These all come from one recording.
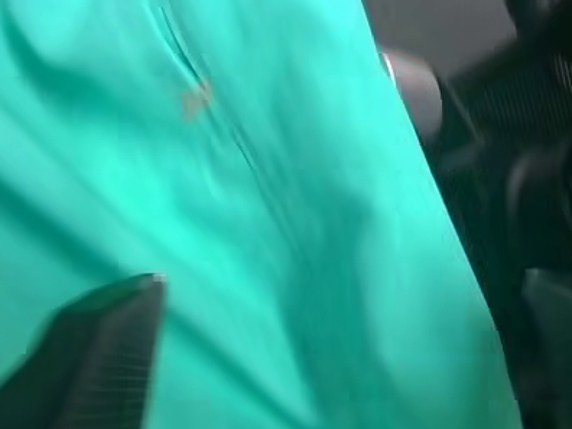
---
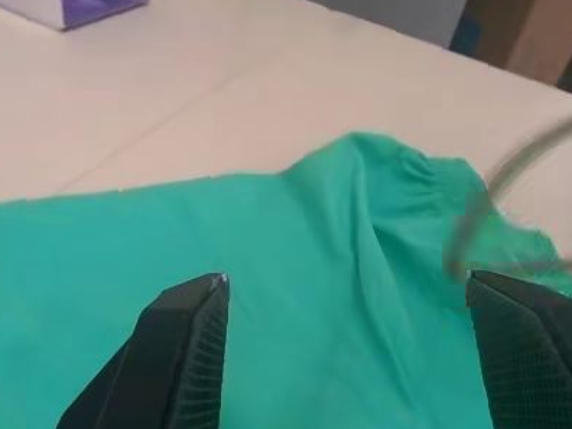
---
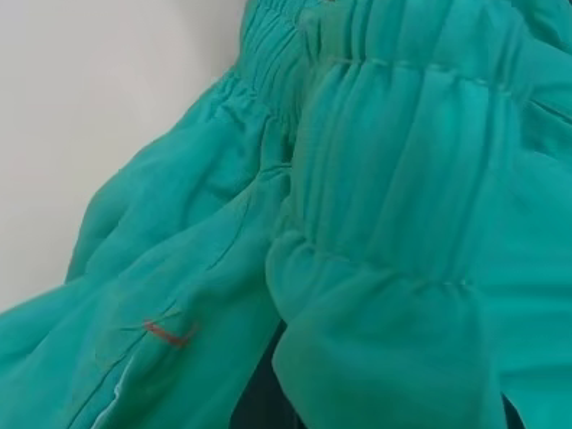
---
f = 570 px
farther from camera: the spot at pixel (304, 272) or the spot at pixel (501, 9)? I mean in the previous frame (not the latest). The spot at pixel (501, 9)
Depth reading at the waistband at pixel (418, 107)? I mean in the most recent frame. Approx. 5.7 cm
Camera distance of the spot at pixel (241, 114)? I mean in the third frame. Approx. 14.5 cm
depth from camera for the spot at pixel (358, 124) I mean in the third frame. Approx. 6.1 cm
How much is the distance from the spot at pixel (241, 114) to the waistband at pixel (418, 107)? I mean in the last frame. Approx. 9.2 cm
